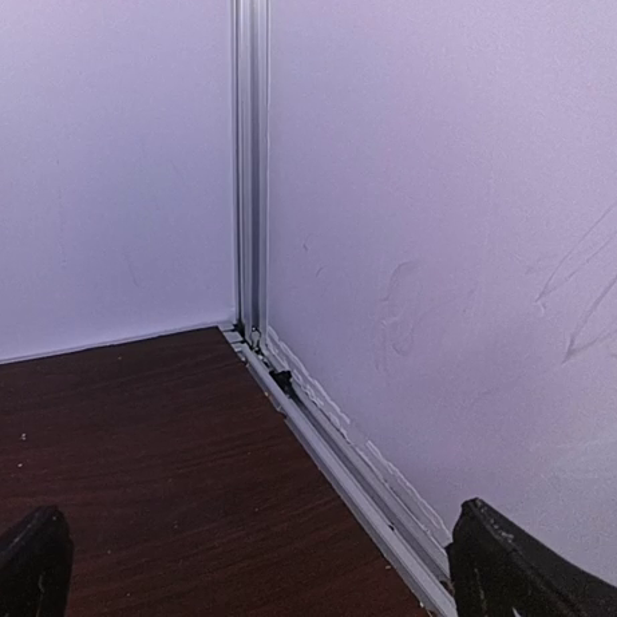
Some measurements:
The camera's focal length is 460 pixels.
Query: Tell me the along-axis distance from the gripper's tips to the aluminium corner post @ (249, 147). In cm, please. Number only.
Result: 44.3
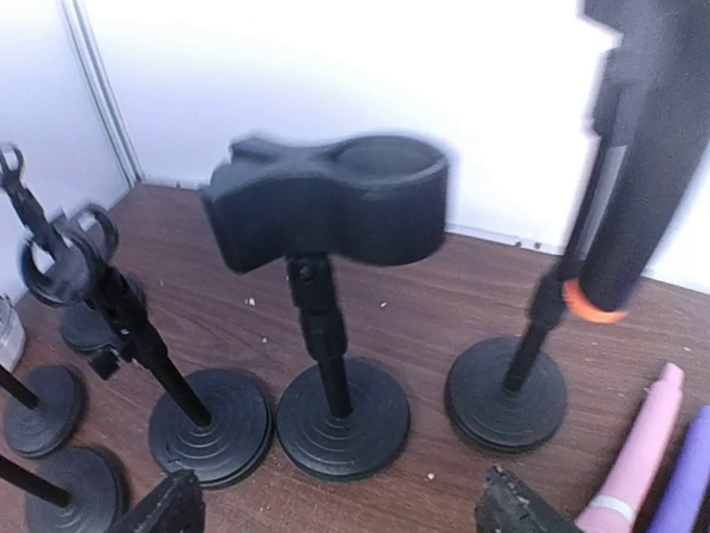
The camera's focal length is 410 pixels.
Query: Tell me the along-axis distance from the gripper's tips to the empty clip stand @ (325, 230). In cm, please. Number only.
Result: 8.9
